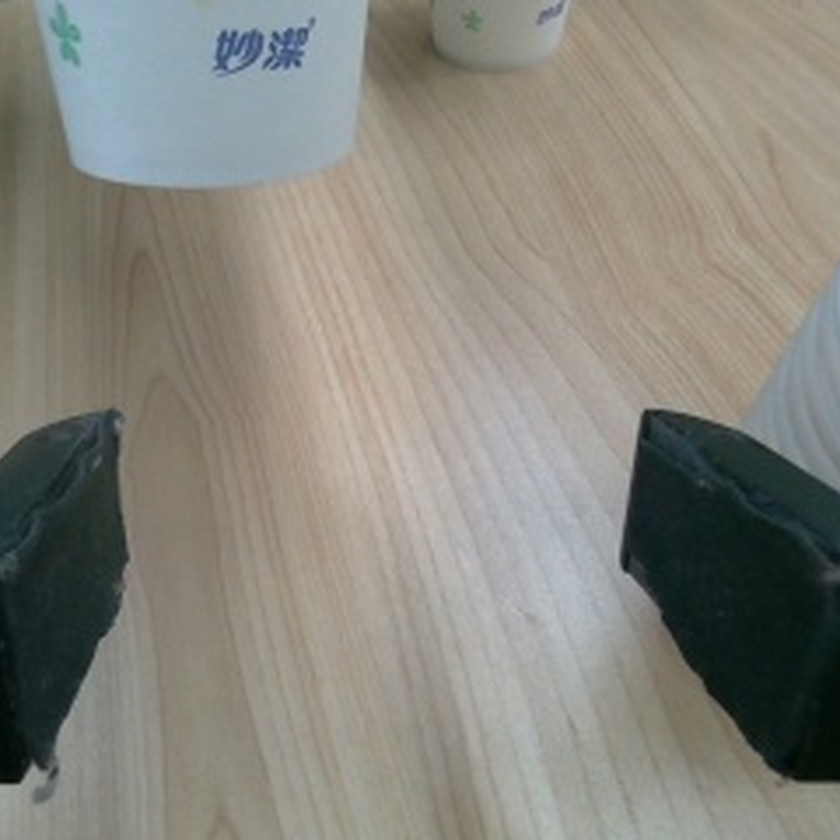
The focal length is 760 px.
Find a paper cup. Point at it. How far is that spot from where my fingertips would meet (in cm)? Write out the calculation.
Where the fingertips would meet: at (373, 463), depth ~ 11.2 cm
Paper cup: at (523, 36), depth ~ 29.6 cm
Forward = object depth - fingertip depth = 29.6 - 11.2 = 18.4 cm
Right of the fingertips ~ 7.3 cm
Down from the fingertips ~ -15.6 cm
Distance = sqrt(forward**2 + right**2 + down**2) = sqrt(18.4**2 + 7.3**2 + (-15.6)**2) = 25.2 cm
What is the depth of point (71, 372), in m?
0.24
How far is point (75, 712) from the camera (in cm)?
18.3
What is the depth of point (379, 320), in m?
0.24
